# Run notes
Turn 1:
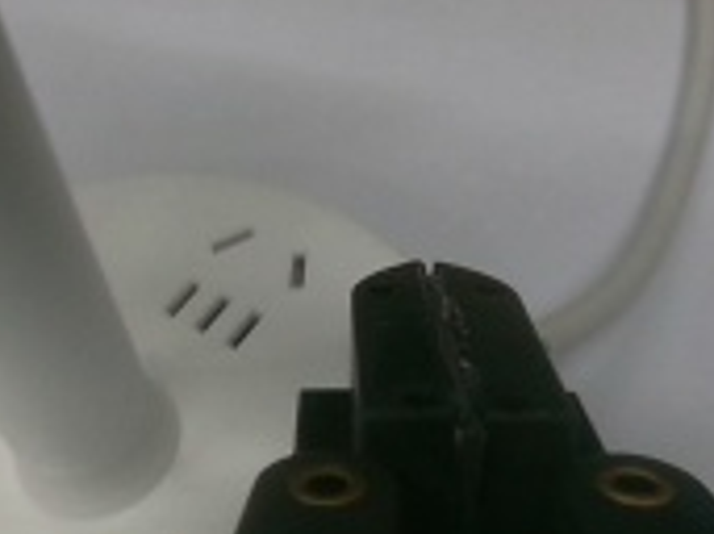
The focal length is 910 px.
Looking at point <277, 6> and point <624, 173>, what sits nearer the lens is point <624, 173>.
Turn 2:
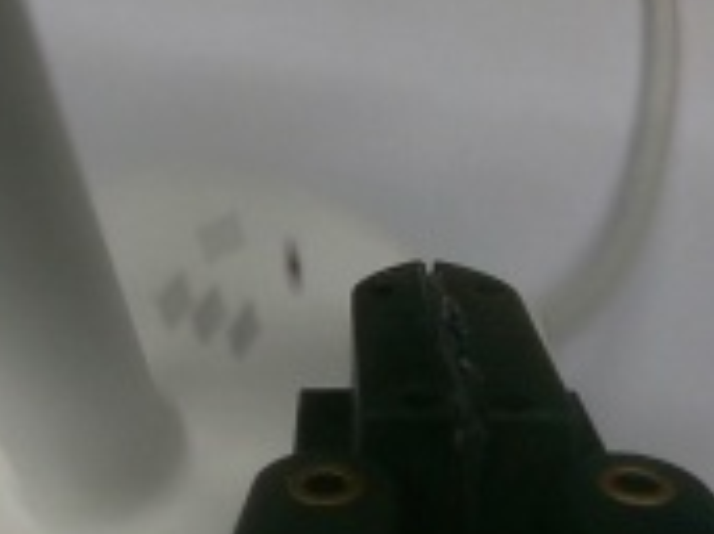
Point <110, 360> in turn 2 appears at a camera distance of 102 mm.
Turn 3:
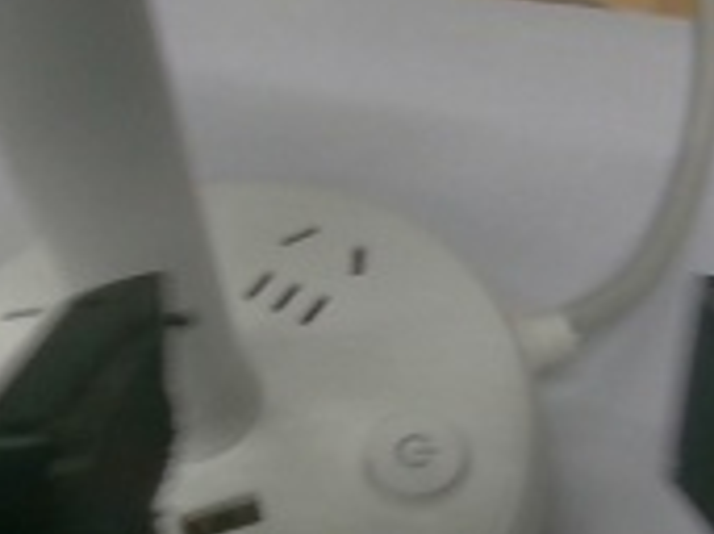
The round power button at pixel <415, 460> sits 145 mm from the camera.
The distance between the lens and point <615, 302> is 193 mm.
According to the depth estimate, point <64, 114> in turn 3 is 100 mm from the camera.
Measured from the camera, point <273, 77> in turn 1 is 233 mm away.
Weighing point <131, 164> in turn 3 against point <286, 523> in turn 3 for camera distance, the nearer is point <131, 164> in turn 3.
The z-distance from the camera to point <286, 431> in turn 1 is 133 mm.
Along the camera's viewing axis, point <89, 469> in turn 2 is 111 mm out.
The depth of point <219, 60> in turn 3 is 277 mm.
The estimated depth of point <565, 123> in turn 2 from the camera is 214 mm.
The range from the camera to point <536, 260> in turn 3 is 214 mm.
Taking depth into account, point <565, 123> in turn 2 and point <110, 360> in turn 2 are 143 mm apart.
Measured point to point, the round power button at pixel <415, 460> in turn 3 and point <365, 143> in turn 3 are 121 mm apart.
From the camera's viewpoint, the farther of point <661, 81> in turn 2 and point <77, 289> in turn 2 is point <661, 81> in turn 2.
